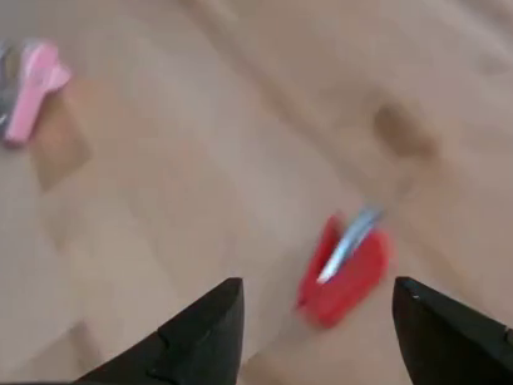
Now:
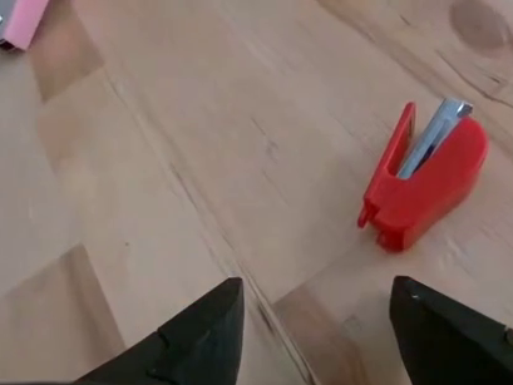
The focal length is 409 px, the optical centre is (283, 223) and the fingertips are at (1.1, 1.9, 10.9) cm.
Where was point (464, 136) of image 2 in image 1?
[372, 242]
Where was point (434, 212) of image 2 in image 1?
[354, 297]
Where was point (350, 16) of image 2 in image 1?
[292, 120]
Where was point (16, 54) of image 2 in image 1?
[18, 146]
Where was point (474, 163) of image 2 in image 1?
[384, 261]
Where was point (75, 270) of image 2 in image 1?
[81, 344]
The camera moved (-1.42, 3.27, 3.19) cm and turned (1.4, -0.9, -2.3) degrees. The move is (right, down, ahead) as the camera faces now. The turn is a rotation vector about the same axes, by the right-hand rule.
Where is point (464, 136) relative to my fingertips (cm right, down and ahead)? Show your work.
In image 1: (372, 242)
Lens distortion: small
Corrected for the turn = (372, 242) rotated by (-1.4, 0.9, 2.3) degrees = (378, 256)
Disparity in y = 256 - 136 = 120 px
Pixels from centre = 256 - 223 = 33 px
Depth = (focal length * move down - pixels from centre * move ahead) / disparity = (409 * 3.27 - 33 * 3.19) / 120 = (1337.43 - 105.27) / 120 = 1232.16 / 120 = 10.3 cm
Right of the camera = (x - centre x) * depth / focal length = (464 - 283) * 10.3 / 409 = 4.6 cm
Down from the camera = (y - centre y) * depth / focal length = (136 - 223) * 10.3 / 409 = -2.2 cm
From the fingertips = (right, down, depth) - fingertips = (4.6, -2.2, 10.3) - (1.1, 1.9, 10.9) = (3.5, -4.1, -0.6) cm
Would the fingertips close on that exact spot? no
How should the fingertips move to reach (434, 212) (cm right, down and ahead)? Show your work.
In image 1: (354, 297)
Lens distortion: small
Corrected for the turn = (354, 297) rotated by (-1.4, 0.9, 2.3) degrees = (358, 311)
Disparity in y = 311 - 212 = 99 px
Pixels from centre = 311 - 223 = 88 px
Depth = (focal length * move down - pixels from centre * move ahead) / disparity = (409 * 3.27 - 88 * 3.19) / 99 = (1337.43 - 280.72) / 99 = 1056.71 / 99 = 10.7 cm
Right of the camera = (x - centre x) * depth / focal length = (434 - 283) * 10.7 / 409 = 4.0 cm
Down from the camera = (y - centre y) * depth / focal length = (212 - 223) * 10.7 / 409 = -0.3 cm
From the fingertips = (right, down, depth) - fingertips = (4.0, -0.3, 10.7) - (1.1, 1.9, 10.9) = (2.9, -2.2, -0.2) cm
Would the fingertips close on that exact spot? no
